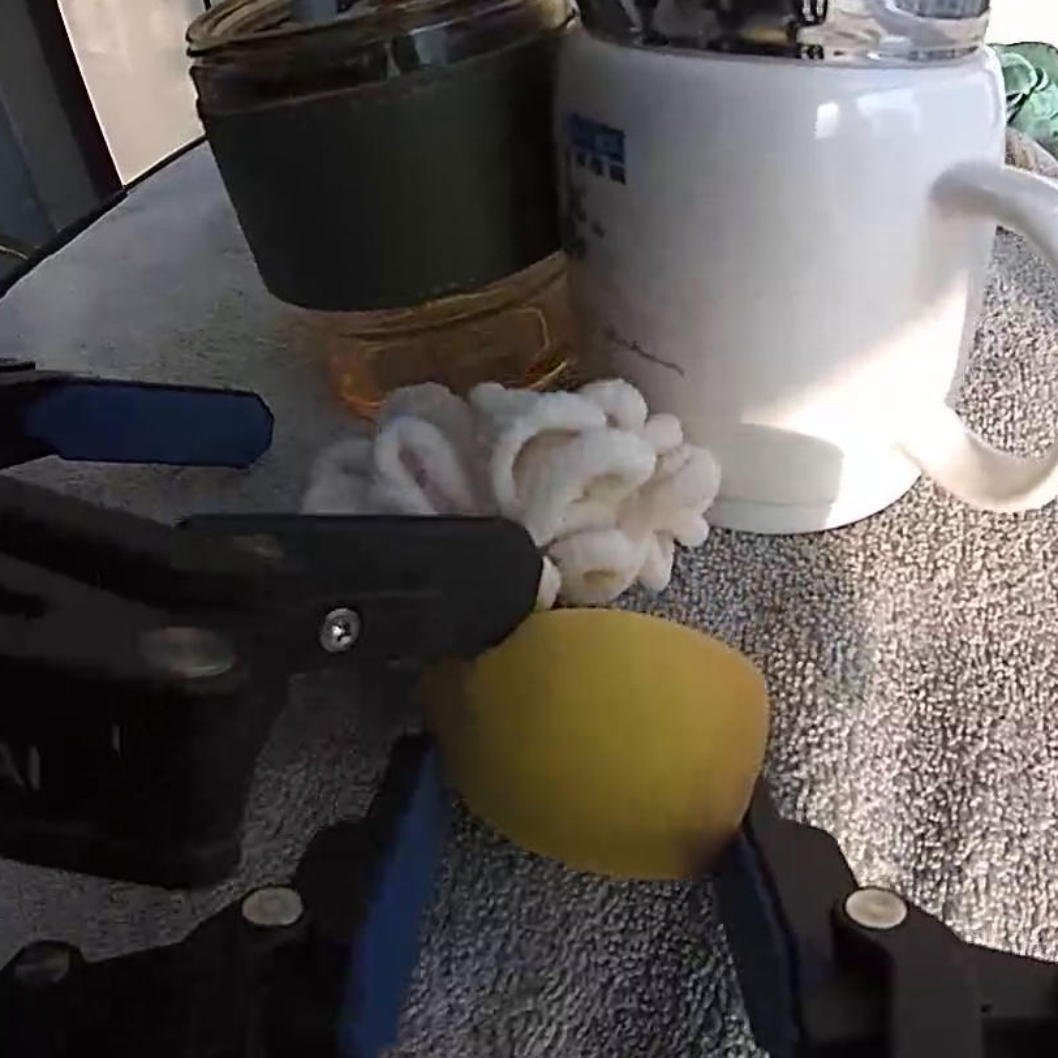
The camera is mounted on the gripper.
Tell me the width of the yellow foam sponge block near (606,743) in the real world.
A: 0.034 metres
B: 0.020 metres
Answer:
A
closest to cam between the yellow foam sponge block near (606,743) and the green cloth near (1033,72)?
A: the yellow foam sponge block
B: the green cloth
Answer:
A
